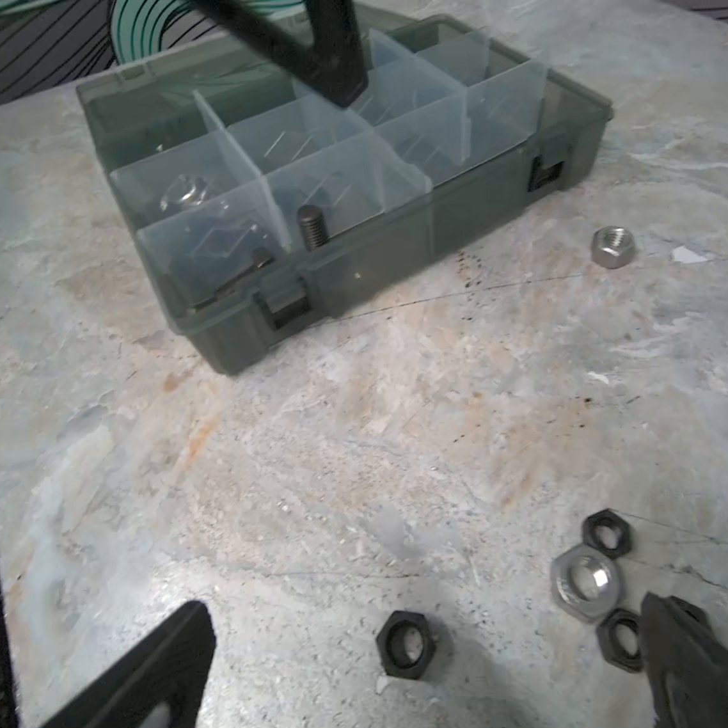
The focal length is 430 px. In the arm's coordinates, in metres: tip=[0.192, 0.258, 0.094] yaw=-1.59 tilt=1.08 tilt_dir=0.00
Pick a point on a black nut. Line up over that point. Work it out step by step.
Black nut: at (405, 667)
Where the gripper would land: (424, 654)
Error right in the image ≈ -0.007 m
Error up in the image ≈ -0.003 m
Image right, in the arm's axes = (cos(yaw), sin(yaw)) = (cos(-1.59), sin(-1.59)) = (-0.019, -1.000)
Image up, in the arm's axes = (-sin(yaw), cos(yaw)) = (1.000, -0.019)
Move = error right * image right + error up * image up = -0.007 * (-0.019, -1.000) + (-0.003) * (1.000, -0.019) = (-0.003, 0.007) m
Goal = tip + move = (0.192, 0.258) + (-0.003, 0.007) = (0.189, 0.265) m
Distance to move = sqrt((-0.003)^2 + 0.007^2) = 0.008 m
Already lined up (within 0.02 m)? 0.008 < 0.02, so yes
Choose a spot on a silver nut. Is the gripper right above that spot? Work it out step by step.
Silver nut: at (585, 601)
Where the gripper would land: (424, 654)
Error right in the image ≈ 0.063 m
Error up in the image ≈ 0.017 m
Image right, in the arm's axes = (cos(yaw), sin(yaw)) = (cos(-1.59), sin(-1.59)) = (-0.019, -1.000)
Image up, in the arm's axes = (-sin(yaw), cos(yaw)) = (1.000, -0.019)
Move = error right * image right + error up * image up = 0.063 * (-0.019, -1.000) + 0.017 * (1.000, -0.019) = (0.016, -0.063) m
Goal = tip + move = (0.192, 0.258) + (0.016, -0.063) = (0.208, 0.195) m
Distance to move = sqrt(0.016^2 + (-0.063)^2) = 0.065 m
Lined up (within 0.02 m)? 0.065 >= 0.02, so no
